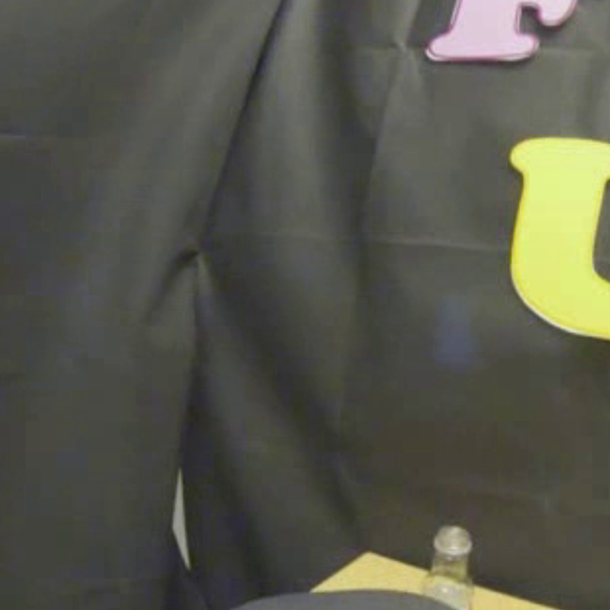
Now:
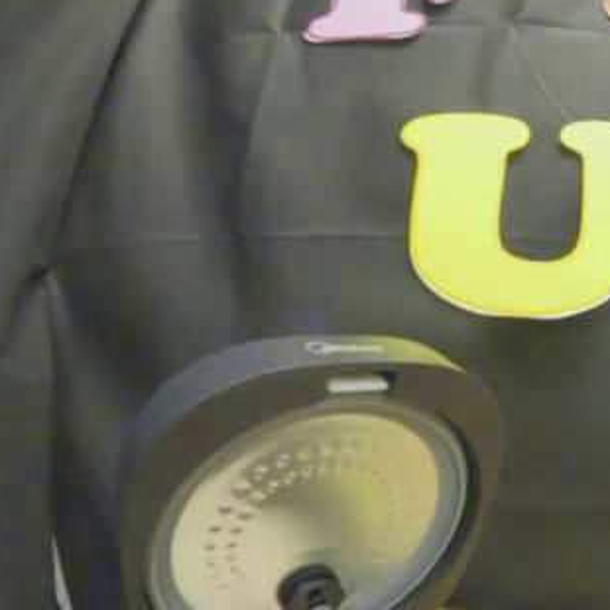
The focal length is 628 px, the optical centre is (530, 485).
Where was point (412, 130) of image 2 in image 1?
[520, 152]
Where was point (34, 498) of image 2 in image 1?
[162, 450]
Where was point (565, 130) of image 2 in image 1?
out of view
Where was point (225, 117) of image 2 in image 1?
[357, 128]
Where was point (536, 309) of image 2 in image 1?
out of view
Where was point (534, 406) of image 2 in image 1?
out of view
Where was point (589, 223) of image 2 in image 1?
out of view
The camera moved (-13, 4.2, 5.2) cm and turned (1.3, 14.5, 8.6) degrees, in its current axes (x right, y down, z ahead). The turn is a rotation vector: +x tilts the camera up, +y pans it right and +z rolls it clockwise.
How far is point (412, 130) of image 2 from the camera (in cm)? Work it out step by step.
In image 1: (520, 152)
Lens distortion: too large to triangulate
Estimated depth: about 74.0 cm
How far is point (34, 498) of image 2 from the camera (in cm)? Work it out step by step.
In image 1: (162, 450)
Lens distortion: too large to triangulate
Estimated depth: about 72.8 cm
